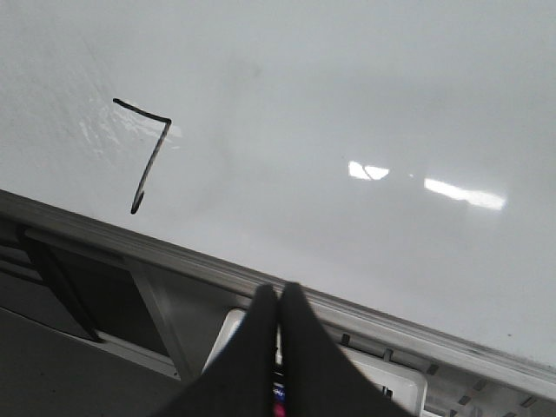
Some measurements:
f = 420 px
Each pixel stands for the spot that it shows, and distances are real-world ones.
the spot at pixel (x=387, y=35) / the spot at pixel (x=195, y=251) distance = 19 cm
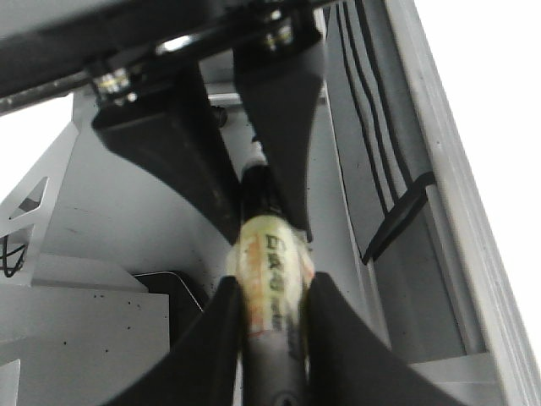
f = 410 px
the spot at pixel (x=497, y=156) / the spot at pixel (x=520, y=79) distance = 4 cm
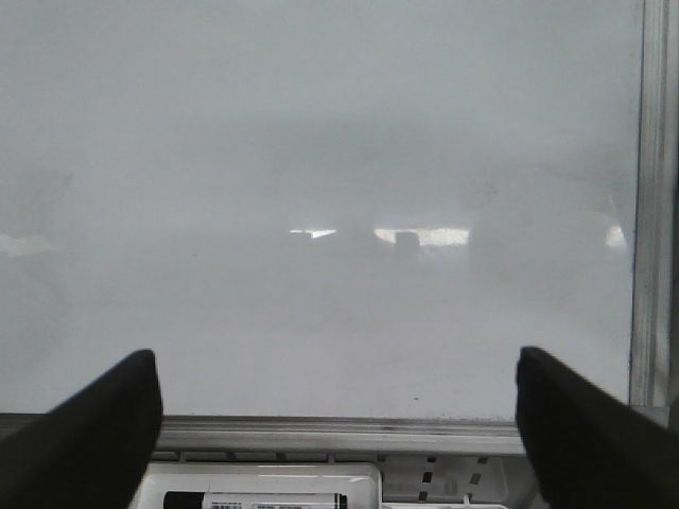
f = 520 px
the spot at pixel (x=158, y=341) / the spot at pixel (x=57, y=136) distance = 12 cm
